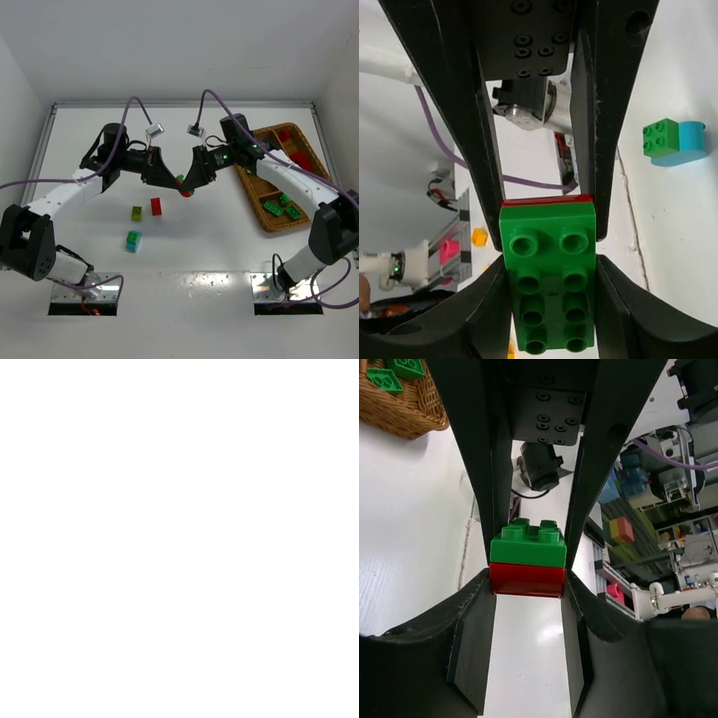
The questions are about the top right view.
<question>How long is a straight line from the fingertips to the green brick @ (551,290), in m? Format: JSON</question>
<answer>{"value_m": 0.023}</answer>
